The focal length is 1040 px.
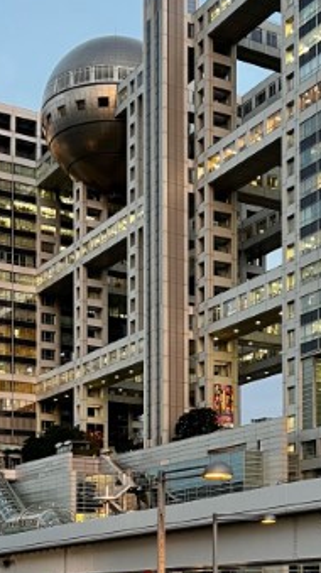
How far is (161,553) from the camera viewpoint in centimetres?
2240

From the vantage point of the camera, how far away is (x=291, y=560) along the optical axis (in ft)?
146

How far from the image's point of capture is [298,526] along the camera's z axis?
146 ft

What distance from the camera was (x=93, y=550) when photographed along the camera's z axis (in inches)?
2476

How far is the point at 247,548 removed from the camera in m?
47.8

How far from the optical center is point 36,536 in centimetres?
6869

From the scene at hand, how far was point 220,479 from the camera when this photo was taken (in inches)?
938

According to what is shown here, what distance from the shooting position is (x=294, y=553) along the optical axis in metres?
44.2

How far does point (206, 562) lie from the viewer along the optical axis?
49.7 metres
